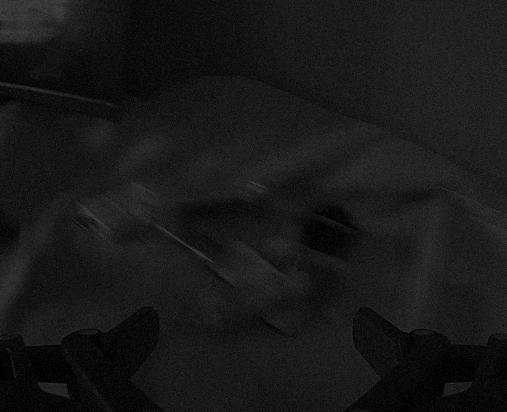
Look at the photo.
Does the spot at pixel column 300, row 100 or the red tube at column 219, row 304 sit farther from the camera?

spot at pixel column 300, row 100

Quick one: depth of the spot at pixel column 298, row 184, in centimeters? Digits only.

35.7

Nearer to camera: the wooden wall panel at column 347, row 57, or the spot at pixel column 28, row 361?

spot at pixel column 28, row 361

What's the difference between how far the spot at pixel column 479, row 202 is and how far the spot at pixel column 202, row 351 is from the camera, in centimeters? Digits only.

6.2

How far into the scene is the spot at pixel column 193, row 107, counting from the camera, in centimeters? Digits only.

36.0

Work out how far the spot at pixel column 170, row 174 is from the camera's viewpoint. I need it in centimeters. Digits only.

37.1

